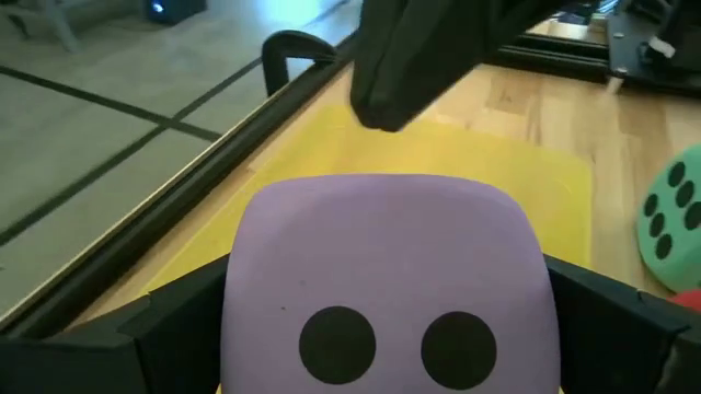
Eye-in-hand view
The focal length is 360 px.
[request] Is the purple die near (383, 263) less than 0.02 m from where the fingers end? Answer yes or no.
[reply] no
